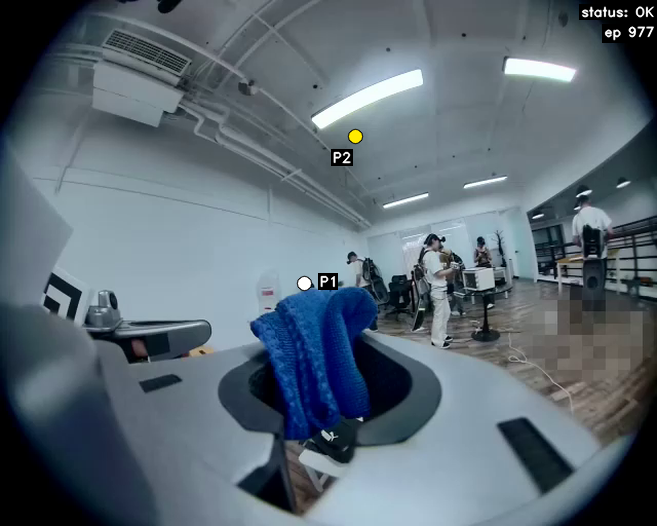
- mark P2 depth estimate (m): 2.30
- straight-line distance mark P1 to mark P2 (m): 2.71
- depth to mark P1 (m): 2.56
